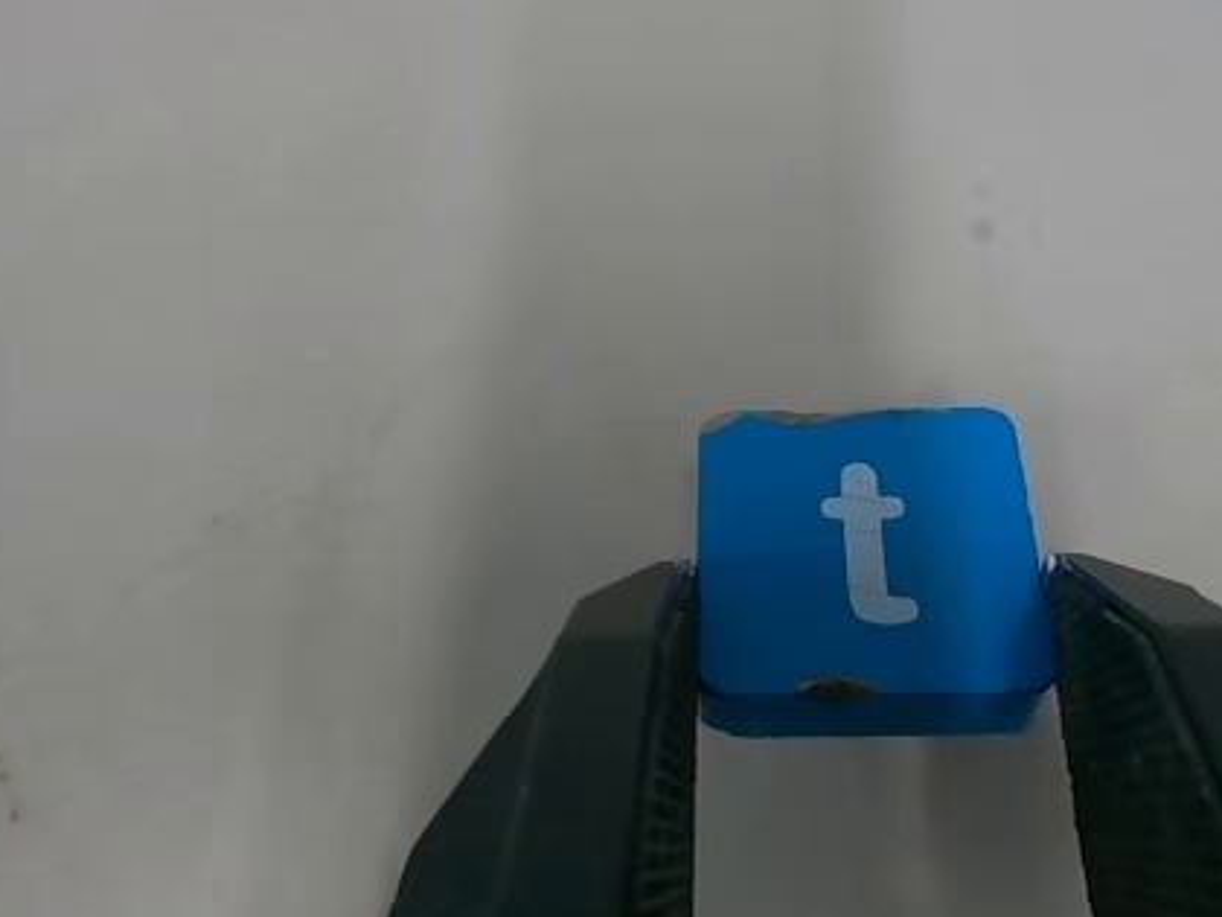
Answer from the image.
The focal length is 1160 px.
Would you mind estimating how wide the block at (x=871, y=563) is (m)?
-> 0.029 metres
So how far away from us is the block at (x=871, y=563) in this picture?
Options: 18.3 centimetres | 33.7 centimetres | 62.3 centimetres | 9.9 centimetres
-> 9.9 centimetres
